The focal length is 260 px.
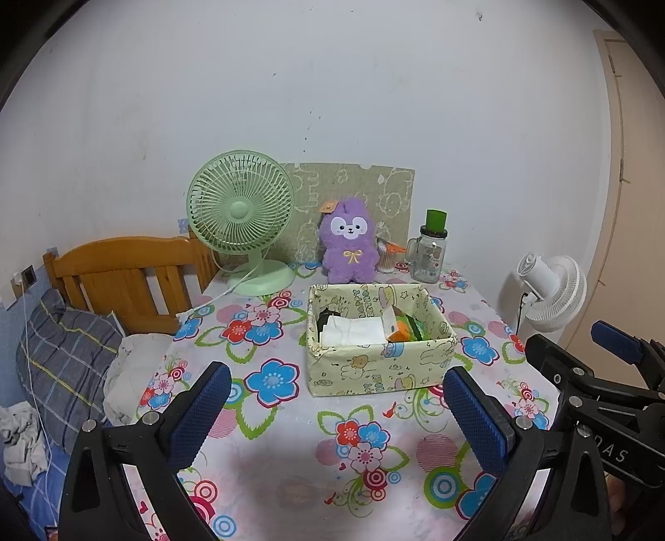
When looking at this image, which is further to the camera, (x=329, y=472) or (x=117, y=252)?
(x=117, y=252)

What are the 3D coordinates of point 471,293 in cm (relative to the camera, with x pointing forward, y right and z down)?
(60.4, 35.8, 0.5)

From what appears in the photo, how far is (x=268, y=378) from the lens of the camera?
1.197 ft

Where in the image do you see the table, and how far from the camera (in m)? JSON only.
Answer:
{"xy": [291, 470], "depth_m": 0.239}

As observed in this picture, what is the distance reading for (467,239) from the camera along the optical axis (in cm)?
74.1

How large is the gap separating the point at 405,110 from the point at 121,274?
3.370 feet

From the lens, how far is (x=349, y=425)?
0.30 meters

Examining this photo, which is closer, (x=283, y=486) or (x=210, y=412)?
(x=210, y=412)

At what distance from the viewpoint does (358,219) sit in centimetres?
62.4

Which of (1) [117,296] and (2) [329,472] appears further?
(1) [117,296]

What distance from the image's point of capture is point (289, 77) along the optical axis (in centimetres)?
47.5

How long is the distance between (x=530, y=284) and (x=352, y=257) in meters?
0.61

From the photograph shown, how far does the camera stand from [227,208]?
424 millimetres

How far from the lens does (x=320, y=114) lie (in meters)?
0.54

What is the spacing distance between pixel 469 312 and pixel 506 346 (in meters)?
0.13

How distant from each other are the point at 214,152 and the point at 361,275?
512 millimetres

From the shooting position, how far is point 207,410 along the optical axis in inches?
3.33

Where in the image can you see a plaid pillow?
(67, 358)

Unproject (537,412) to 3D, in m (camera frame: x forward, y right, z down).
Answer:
(0.277, 0.323, 0.194)
